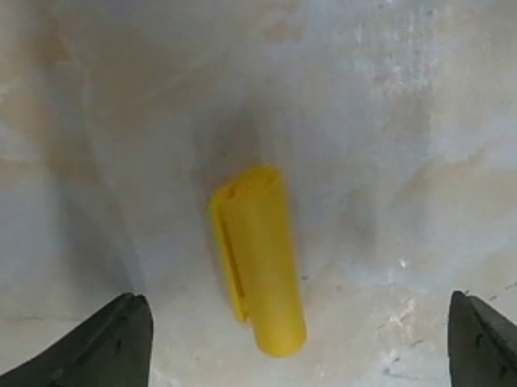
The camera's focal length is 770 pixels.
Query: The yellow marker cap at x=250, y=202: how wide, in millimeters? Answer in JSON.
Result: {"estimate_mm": 14}
